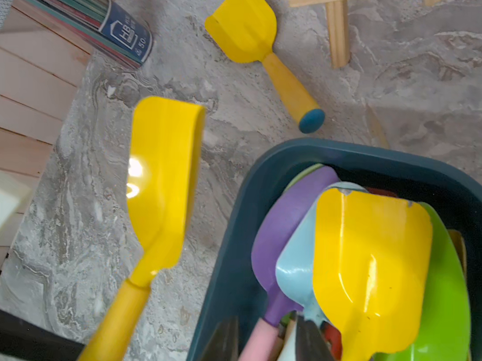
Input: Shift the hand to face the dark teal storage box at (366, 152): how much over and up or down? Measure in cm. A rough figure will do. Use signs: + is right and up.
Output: 6, 1
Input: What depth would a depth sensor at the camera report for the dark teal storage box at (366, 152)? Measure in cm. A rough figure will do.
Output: 18
